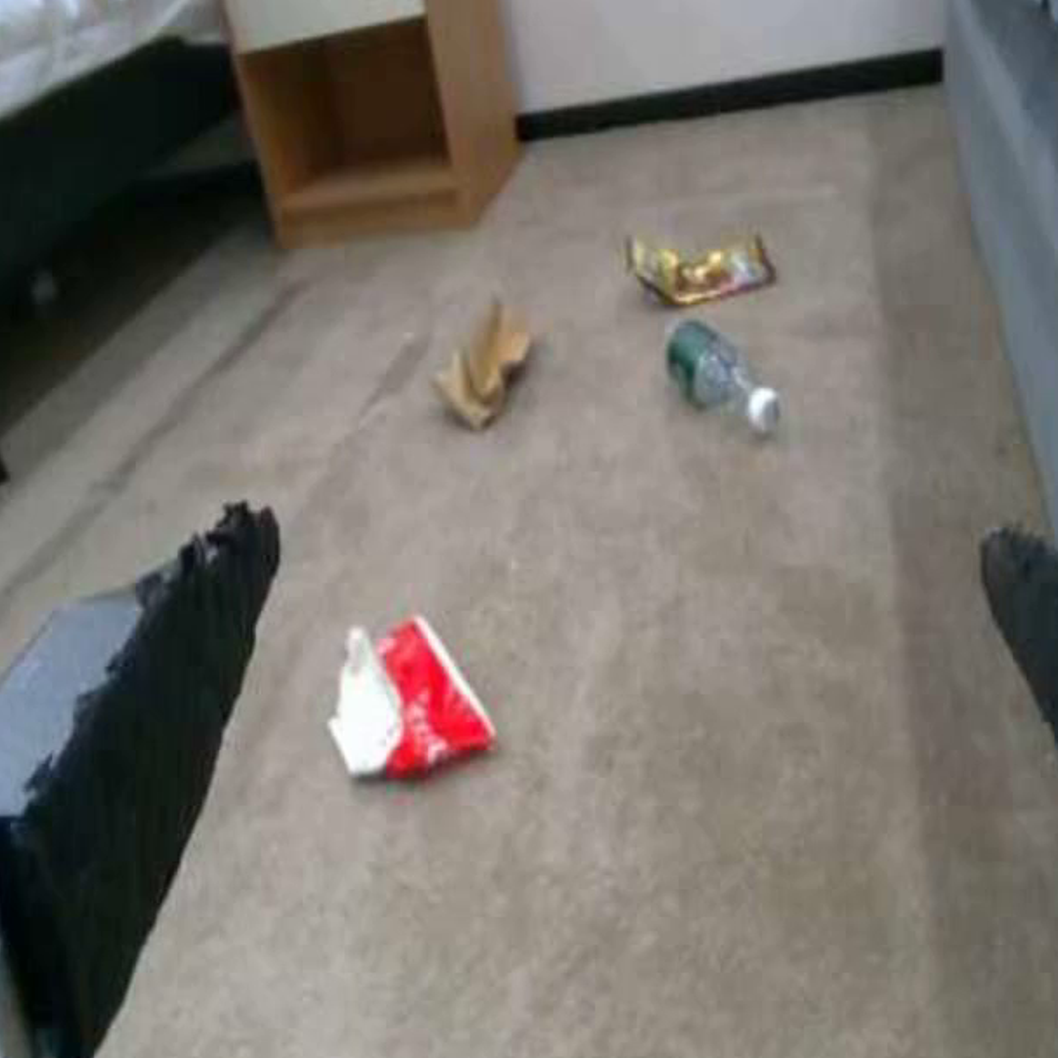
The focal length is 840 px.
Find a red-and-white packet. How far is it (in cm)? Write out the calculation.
Location: (411, 717)
Endpoints: (330, 725), (461, 673)
Apparent size = sqrt((461 - 330)^2 + (725 - 673)^2) = 141 px
Actual size ≈ 11.6 cm
Depth = focal length * actual size / apparent size = 840 * 11.6 / 141 = 69.1 cm
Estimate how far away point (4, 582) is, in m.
0.995
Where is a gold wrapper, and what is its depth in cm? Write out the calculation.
Location: (719, 274)
Endpoints: (630, 271), (773, 269)
Apparent size = sqrt((773 - 630)^2 + (271 - 269)^2) = 143 px
Actual size ≈ 19.8 cm
Depth = focal length * actual size / apparent size = 840 * 19.8 / 143 = 116.3 cm
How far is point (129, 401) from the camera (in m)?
1.286
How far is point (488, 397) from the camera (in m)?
1.018
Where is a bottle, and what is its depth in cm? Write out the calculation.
Location: (712, 373)
Endpoints: (669, 337), (775, 426)
Apparent size = sqrt((775 - 669)^2 + (426 - 337)^2) = 138 px
Actual size ≈ 15.3 cm
Depth = focal length * actual size / apparent size = 840 * 15.3 / 138 = 93.1 cm
